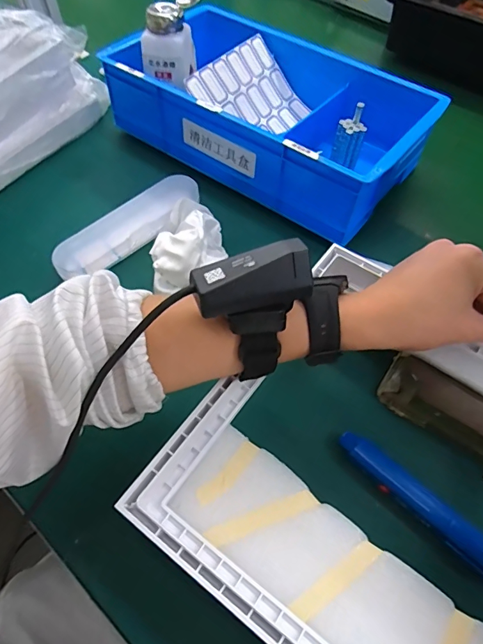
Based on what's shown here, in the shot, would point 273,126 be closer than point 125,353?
No

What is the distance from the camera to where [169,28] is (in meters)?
0.464

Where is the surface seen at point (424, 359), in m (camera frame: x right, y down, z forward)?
(0.152, 0.031, 0.357)

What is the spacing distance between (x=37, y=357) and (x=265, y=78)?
1.522ft

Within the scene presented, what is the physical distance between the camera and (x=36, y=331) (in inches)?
9.69

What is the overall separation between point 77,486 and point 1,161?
39.5cm

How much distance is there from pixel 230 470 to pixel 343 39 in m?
0.766

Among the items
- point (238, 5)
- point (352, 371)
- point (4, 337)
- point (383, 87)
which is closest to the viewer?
point (4, 337)

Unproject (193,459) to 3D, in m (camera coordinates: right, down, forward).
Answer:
(-0.034, 0.098, 0.307)

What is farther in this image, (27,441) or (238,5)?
(238,5)

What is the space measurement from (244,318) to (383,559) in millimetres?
180

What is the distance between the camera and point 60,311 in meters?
0.248

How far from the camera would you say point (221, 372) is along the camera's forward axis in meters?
0.292

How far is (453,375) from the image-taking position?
0.346 meters

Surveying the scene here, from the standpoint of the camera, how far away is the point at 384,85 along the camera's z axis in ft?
1.715

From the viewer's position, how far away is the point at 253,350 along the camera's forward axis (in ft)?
0.917

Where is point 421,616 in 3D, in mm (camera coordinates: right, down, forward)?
(110, 180, 262)

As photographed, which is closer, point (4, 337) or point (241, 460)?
point (4, 337)

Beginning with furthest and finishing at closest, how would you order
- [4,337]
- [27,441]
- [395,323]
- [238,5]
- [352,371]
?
1. [238,5]
2. [352,371]
3. [395,323]
4. [27,441]
5. [4,337]

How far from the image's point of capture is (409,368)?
14.19 inches

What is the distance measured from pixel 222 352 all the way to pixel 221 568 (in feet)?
0.445

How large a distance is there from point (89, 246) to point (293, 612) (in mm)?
373

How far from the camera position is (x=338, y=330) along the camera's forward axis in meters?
0.285
